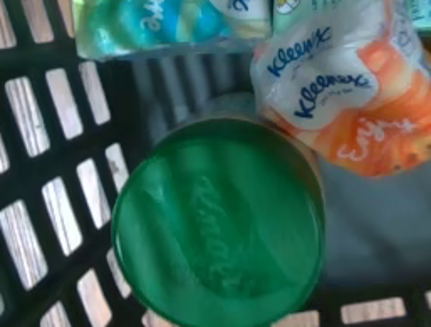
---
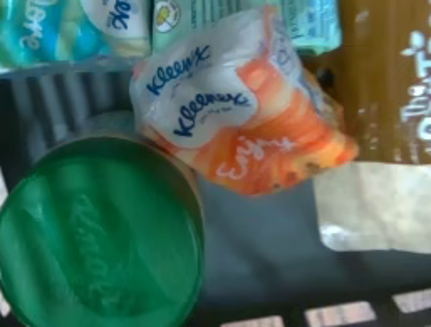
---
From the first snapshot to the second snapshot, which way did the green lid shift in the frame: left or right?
left
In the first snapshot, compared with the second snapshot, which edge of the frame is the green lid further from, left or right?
left
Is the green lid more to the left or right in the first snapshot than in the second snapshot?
right
